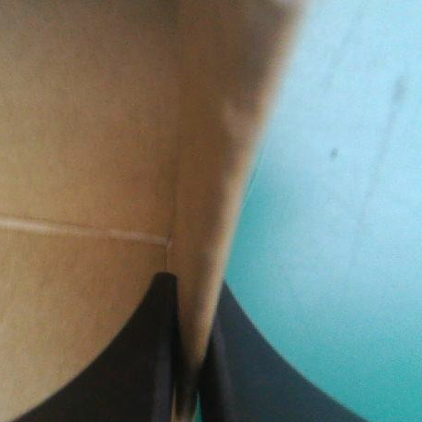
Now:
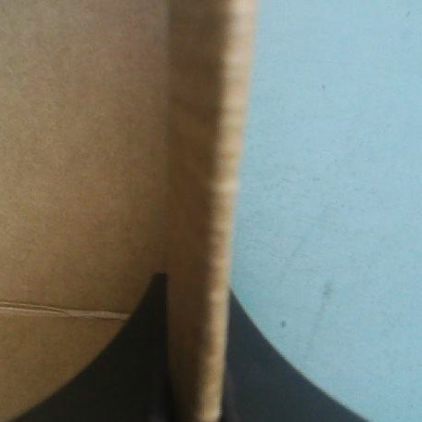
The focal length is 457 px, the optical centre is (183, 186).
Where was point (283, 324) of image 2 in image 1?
[334, 153]
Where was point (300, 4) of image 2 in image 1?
out of view
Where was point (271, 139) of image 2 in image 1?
out of view
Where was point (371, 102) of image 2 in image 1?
out of view
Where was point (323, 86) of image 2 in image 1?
out of view
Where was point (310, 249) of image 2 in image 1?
[368, 31]
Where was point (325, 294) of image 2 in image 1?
[395, 97]
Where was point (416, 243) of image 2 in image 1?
out of view
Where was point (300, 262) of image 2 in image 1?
[352, 54]
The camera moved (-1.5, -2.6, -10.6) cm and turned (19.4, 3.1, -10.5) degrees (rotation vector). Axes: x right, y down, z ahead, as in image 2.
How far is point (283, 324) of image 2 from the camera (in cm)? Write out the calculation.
Same point in image 1: (334, 153)
Lens distortion: small
Corrected for the turn = (334, 153) rotated by (-19.4, -3.1, 10.5) degrees = (302, 336)
Disparity in x = 302 - 283 = 19 px
Pixels from centre = 302 - 183 = 119 px
Depth = (focal length · move right - pixels from centre · move ahead) / disparity = (457 · (-1.5) - 119 · (-10.6)) / 19 = (-685.5 - (-1261.4)) / 19 = 575.9 / 19 = 30.3 cm
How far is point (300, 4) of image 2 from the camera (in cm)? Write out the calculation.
Same point in image 1: out of view, so can't triangulate
Depth by eye ≈ 35.0 cm
